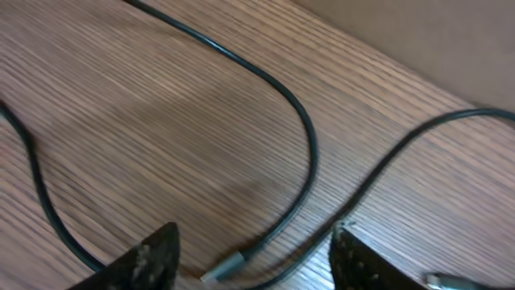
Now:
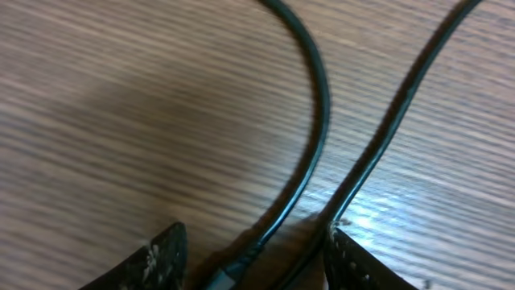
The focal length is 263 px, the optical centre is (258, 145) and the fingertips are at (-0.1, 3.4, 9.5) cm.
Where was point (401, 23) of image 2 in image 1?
[369, 133]
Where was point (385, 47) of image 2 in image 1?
[355, 144]
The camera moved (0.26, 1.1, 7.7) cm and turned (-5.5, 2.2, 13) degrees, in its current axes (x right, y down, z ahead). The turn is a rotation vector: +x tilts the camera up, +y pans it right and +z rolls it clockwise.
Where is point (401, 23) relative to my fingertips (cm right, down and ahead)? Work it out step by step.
In image 1: (369, 133)
Lens distortion: small
Corrected for the turn = (369, 133) rotated by (5.5, -2.2, -13) degrees = (350, 84)
Disparity in y = 84 - 23 = 61 px
Pixels from centre = 84 - 145 = -61 px
Depth = (focal length * move down - pixels from centre * move ahead) / disparity = (263 * 1.1 - (-61) * 7.7) / 61 = (289.3 - (-469.7)) / 61 = 759 / 61 = 12.4 cm
Right of the camera: about 6.9 cm
Down from the camera: about -5.8 cm
From the fingertips = (right, down, depth) - fingertips = (6.9, -5.8, 12.4) - (-0.1, 3.4, 9.5) = (7.0, -9.2, 2.9) cm
Between the fingers? no
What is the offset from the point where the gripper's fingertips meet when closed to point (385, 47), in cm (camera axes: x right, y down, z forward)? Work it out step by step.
In image 1: (355, 144)
Lens distortion: small
Corrected for the turn = (355, 144) rotated by (5.5, -2.2, -13) degrees = (339, 98)
Disparity in y = 98 - 47 = 51 px
Pixels from centre = 98 - 145 = -47 px
Depth = (focal length * move down - pixels from centre * move ahead) / disparity = (263 * 1.1 - (-47) * 7.7) / 51 = (289.3 - (-361.9)) / 51 = 651.2 / 51 = 12.8 cm
Right of the camera = (x - centre x) * depth / focal length = (385 - 258) * 12.8 / 263 = 6.2 cm
Down from the camera = (y - centre y) * depth / focal length = (47 - 145) * 12.8 / 263 = -4.8 cm
From the fingertips = (right, down, depth) - fingertips = (6.2, -4.8, 12.8) - (-0.1, 3.4, 9.5) = (6.3, -8.2, 3.3) cm
Between the fingers? no
